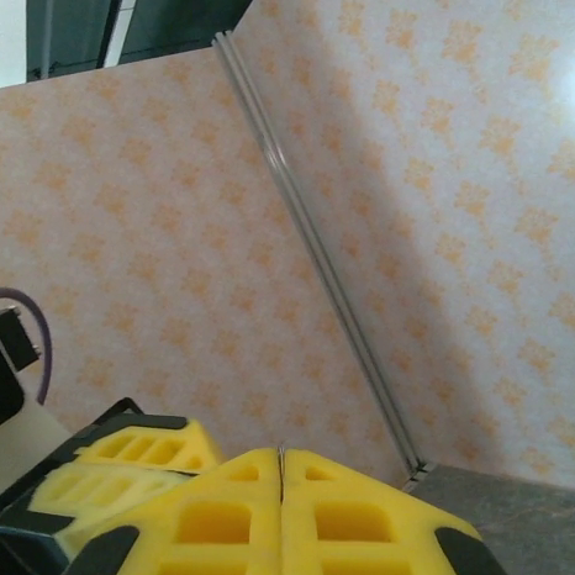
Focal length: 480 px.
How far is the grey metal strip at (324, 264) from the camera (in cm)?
95.8
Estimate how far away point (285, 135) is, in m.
0.928
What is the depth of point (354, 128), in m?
0.786
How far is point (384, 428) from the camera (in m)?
1.005
